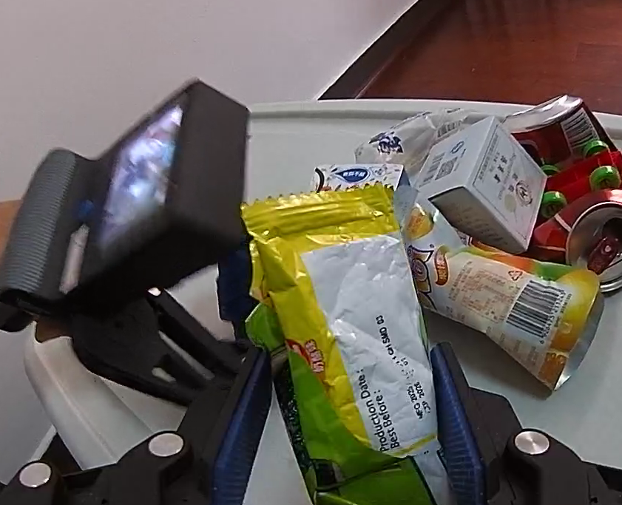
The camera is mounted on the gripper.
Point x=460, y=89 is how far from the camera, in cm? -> It's roughly 112.7 cm from the lens.
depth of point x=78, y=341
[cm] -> 17.9 cm, roughly.
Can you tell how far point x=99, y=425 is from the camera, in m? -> 0.326 m from the camera.
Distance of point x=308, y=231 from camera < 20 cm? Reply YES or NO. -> YES
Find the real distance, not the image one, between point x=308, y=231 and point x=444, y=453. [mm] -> Just about 64 mm.
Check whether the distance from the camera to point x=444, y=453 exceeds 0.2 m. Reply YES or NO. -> NO
